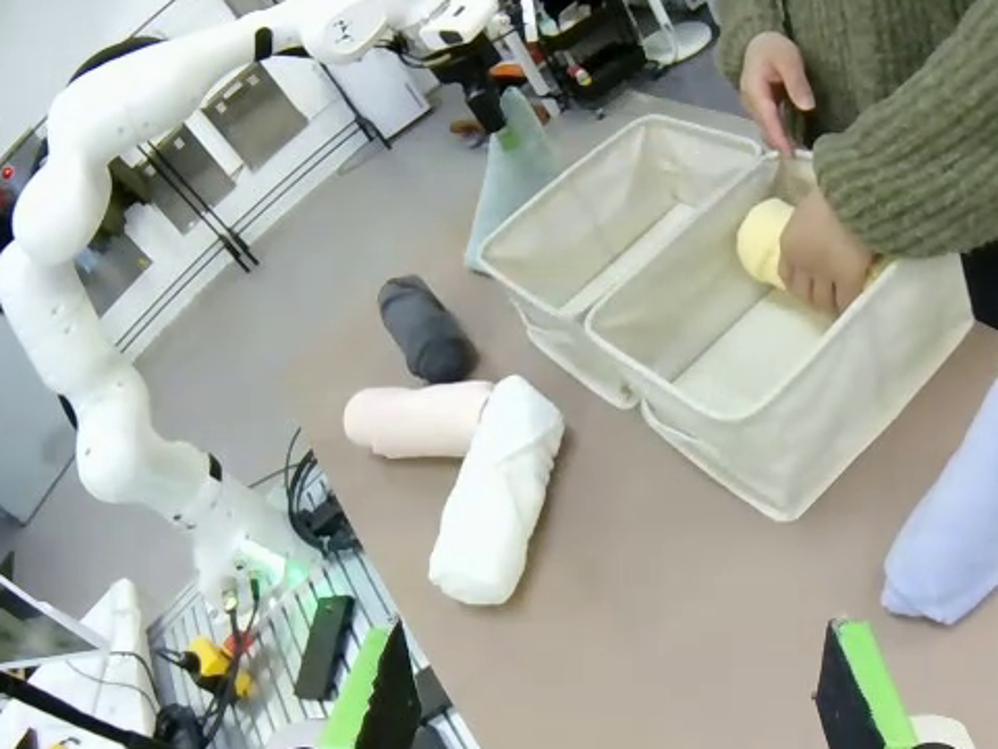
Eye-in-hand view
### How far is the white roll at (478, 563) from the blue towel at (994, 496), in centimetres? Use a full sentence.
Measured in 3D, the distance from the white roll at (478, 563) to the blue towel at (994, 496) is 42.4 centimetres.

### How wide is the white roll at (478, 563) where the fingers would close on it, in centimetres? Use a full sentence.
To grasp the white roll at (478, 563), the gripper must open about 8.4 centimetres.

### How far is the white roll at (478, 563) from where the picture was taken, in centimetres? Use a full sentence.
Seen from the camera, the white roll at (478, 563) lies at a depth of 65.0 centimetres.

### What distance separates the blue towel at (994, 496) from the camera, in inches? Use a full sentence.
The blue towel at (994, 496) is at a depth of 18.1 inches.

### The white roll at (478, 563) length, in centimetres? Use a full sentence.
The object referred to as the white roll at (478, 563) is roughly 22.3 centimetres long.

